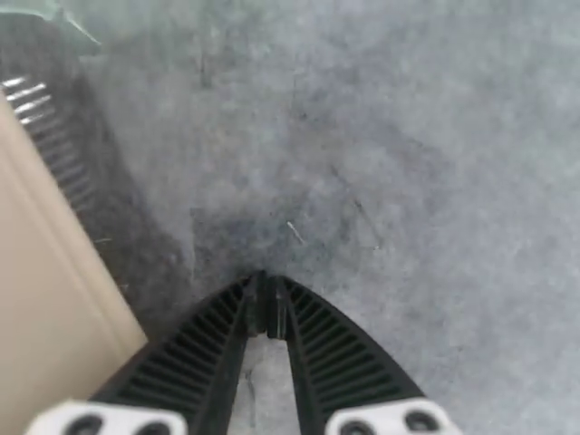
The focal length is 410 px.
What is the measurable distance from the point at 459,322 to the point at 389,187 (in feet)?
0.161

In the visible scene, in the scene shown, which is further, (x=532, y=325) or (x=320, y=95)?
(x=532, y=325)

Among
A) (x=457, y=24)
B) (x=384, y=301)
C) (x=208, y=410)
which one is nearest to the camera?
(x=208, y=410)

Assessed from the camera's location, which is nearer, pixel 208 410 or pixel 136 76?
pixel 208 410

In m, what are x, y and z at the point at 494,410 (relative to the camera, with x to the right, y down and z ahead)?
(0.065, 0.064, 0.136)

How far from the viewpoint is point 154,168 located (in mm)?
110

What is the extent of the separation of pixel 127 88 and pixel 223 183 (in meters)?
0.034

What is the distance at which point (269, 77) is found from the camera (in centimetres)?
10.5

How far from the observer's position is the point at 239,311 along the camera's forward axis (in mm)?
109

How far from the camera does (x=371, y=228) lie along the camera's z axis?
0.385 ft

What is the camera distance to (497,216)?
11.8 centimetres

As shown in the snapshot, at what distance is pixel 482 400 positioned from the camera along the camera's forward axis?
5.31 inches

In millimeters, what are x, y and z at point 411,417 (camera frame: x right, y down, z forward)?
(21, 37, 76)

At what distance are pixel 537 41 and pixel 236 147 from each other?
8.3cm

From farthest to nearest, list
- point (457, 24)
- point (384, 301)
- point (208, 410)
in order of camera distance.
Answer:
1. point (384, 301)
2. point (457, 24)
3. point (208, 410)

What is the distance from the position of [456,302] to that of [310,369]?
5.8cm

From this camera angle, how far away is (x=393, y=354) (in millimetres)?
129

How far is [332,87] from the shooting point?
0.107m

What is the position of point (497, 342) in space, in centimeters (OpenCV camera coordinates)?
(6.2, 3.9, 12.9)

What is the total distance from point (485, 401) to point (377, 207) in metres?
0.077

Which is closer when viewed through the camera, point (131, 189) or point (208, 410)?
point (208, 410)

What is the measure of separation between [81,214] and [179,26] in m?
0.057

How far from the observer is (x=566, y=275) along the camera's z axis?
124 mm
